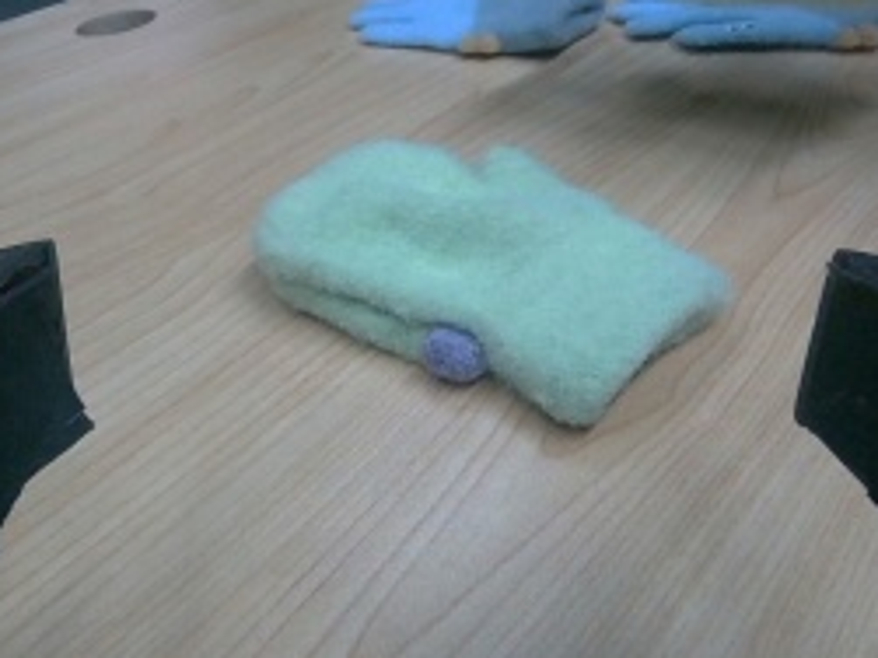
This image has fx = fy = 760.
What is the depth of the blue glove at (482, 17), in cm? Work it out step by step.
Physical size ≈ 12.8 cm
Edges: (351, 17), (599, 17)
Apparent size = 599 − 351 = 248 px
Depth = focal length × physical size / apparent size = 760 × 12.8 / 248 = 39.2 cm
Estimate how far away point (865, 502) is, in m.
0.14
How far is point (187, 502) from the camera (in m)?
0.16
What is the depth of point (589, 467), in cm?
15.9
